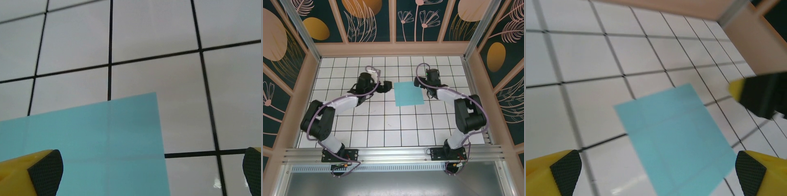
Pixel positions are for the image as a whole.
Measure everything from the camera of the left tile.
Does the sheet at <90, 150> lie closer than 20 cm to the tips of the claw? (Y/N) Y
